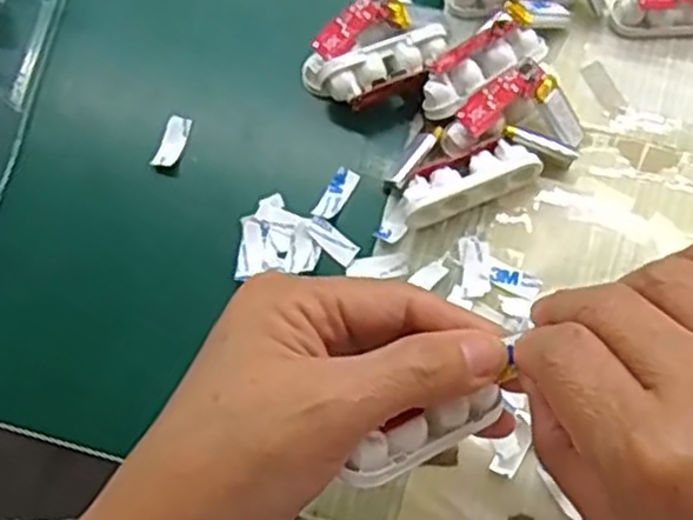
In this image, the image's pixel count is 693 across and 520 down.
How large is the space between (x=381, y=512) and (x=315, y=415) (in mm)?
121

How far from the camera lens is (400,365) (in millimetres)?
236

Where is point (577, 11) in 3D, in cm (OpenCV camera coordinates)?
(11.0, -11.8, 38.8)

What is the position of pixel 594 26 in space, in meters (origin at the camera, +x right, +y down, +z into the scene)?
(0.118, -0.111, 0.387)

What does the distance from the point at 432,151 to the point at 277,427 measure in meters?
0.180

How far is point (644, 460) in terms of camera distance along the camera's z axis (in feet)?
0.579

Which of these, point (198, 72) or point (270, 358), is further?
point (198, 72)

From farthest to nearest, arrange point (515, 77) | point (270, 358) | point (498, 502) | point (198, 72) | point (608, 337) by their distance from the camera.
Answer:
point (198, 72) → point (515, 77) → point (498, 502) → point (270, 358) → point (608, 337)

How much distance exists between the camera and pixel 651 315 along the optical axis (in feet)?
0.676

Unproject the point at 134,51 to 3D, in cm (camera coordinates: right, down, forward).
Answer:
(-9.9, -9.9, 41.8)

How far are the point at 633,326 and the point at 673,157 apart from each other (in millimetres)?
187

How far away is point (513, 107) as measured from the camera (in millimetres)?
368

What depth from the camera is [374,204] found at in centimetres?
37.3

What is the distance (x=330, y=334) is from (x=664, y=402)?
10.8cm

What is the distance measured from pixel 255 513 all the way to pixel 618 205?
21.3 cm

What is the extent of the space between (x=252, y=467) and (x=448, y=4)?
10.29 inches

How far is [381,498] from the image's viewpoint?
33.1cm

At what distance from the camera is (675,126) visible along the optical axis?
365 millimetres

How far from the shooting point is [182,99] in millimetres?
405

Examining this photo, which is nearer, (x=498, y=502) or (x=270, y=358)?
(x=270, y=358)

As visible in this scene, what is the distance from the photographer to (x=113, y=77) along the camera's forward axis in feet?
1.358

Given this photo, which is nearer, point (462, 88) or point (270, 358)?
point (270, 358)

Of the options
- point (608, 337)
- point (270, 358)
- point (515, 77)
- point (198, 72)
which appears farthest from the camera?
point (198, 72)
